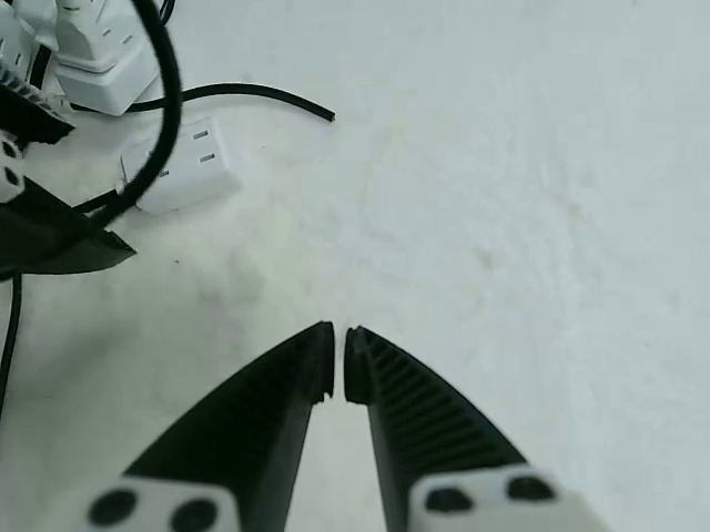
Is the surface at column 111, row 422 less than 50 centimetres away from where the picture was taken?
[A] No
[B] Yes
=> B
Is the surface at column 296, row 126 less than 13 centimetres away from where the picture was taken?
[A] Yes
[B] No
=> B
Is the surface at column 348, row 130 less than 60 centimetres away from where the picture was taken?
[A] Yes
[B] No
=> A
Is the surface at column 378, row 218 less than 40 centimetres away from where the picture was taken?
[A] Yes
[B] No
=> A
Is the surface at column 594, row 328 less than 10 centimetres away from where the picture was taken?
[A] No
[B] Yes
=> A
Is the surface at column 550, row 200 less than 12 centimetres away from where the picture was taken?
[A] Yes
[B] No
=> B
